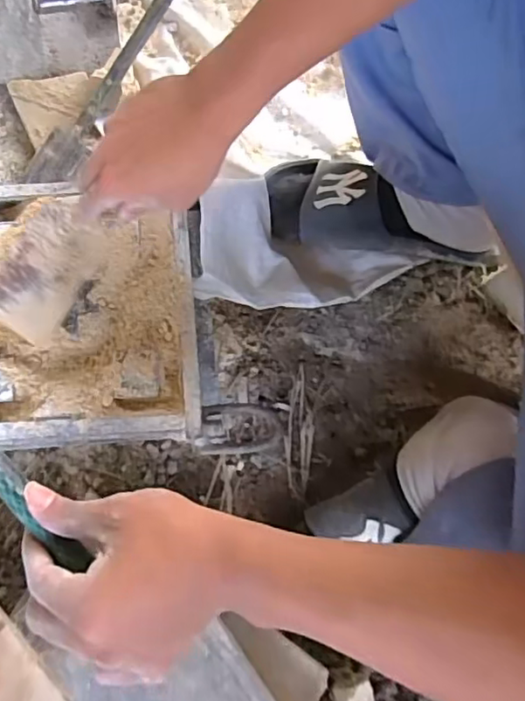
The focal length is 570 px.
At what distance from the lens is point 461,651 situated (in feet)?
1.067

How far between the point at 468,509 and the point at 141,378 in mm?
263

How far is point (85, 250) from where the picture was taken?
47.4cm

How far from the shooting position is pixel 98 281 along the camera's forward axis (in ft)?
1.600

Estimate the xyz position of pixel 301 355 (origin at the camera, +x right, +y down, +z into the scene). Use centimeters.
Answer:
(3.6, -0.5, 64.7)

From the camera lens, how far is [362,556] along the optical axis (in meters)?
0.358

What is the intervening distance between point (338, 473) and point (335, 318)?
0.497ft

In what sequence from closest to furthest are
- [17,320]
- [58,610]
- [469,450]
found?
1. [58,610]
2. [17,320]
3. [469,450]

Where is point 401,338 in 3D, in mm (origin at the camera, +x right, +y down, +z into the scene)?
(138, -25, 652)

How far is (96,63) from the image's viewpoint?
0.642 metres

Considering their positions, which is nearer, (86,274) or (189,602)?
(189,602)

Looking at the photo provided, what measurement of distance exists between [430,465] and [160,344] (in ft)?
0.796

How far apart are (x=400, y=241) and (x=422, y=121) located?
14.8 centimetres

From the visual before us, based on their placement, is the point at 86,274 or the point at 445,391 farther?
the point at 445,391

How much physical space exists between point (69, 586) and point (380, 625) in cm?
16.0

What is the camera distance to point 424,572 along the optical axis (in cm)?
34.3

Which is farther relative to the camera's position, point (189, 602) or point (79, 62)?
point (79, 62)

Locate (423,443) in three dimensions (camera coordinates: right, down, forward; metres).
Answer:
(0.132, 0.068, 0.575)

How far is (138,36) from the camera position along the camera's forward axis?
0.562 m

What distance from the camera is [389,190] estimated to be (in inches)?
23.03

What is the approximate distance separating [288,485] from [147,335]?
22.2 centimetres

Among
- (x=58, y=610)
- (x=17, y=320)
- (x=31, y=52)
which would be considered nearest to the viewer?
(x=58, y=610)

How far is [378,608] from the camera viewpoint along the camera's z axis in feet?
1.101
